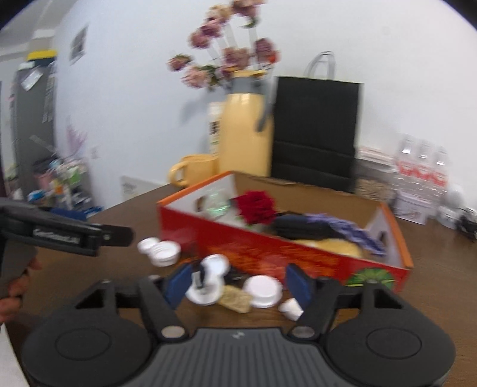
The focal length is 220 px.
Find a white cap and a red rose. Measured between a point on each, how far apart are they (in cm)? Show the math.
White cap: at (264, 288), depth ≈ 23.6 cm
Red rose: at (255, 204), depth ≈ 30.2 cm
Gap across the image ≈ 9.5 cm
Depth gap = 30.2 - 23.6 = 6.6 cm
Distance = sqrt(gap across the image^2 + depth gap^2) = sqrt(9.5^2 + 6.6^2) = 11.6 cm
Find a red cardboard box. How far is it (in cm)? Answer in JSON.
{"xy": [255, 253], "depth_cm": 25.2}
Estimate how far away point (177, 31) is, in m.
0.725
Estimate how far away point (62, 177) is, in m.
1.289
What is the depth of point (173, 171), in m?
0.520
